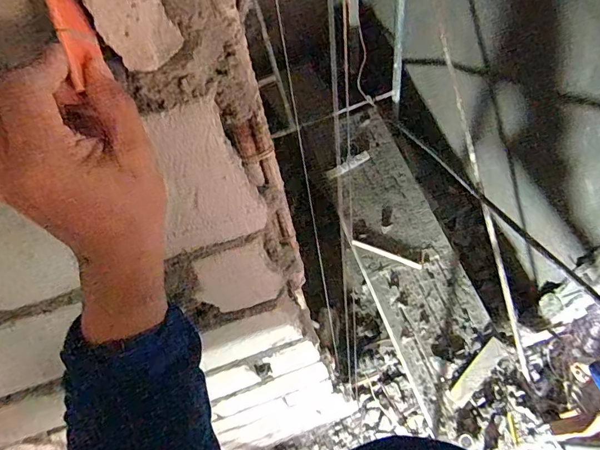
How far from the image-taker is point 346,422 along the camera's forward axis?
6.663 feet

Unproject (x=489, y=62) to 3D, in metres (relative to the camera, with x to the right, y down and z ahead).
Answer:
(0.762, -0.651, 1.662)

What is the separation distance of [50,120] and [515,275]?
207.3 centimetres

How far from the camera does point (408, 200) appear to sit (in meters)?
1.97

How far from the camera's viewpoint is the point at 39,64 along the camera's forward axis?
0.707 feet

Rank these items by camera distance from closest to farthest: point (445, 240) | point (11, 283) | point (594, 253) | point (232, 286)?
1. point (11, 283)
2. point (232, 286)
3. point (594, 253)
4. point (445, 240)

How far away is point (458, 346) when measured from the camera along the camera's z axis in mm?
1670

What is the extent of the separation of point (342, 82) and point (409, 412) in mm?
1637

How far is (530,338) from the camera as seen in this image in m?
1.94

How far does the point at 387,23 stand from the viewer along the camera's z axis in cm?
265.0

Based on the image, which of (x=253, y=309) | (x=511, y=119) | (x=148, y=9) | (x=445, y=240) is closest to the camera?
(x=148, y=9)

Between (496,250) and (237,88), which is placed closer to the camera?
(237,88)

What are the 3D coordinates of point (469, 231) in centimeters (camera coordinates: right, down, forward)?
(90.0, 3.7, 220.3)

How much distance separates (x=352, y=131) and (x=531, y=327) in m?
1.27

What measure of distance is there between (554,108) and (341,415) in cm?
142.6

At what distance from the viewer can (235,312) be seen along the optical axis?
0.67m

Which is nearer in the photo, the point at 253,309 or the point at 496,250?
the point at 253,309

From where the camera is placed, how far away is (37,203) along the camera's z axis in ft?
0.73

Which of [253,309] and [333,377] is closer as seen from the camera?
[253,309]

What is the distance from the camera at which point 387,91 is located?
7.486ft

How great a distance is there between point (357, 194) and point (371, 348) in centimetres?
76.8

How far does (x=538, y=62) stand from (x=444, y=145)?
0.87 m

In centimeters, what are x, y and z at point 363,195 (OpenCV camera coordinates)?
(30.5, -13.9, 203.2)
